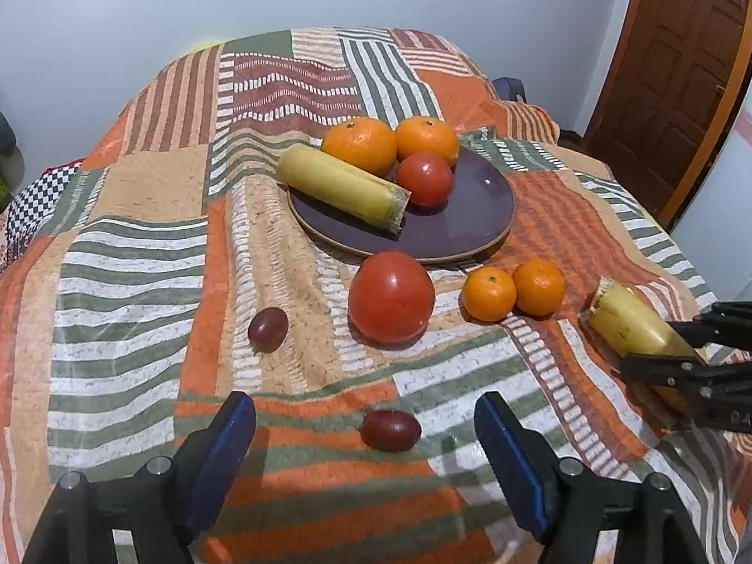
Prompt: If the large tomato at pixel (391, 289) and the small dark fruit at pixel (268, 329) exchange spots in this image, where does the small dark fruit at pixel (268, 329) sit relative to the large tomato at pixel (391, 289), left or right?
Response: Right

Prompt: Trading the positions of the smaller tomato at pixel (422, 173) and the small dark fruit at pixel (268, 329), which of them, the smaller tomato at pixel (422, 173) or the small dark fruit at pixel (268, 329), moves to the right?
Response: The small dark fruit

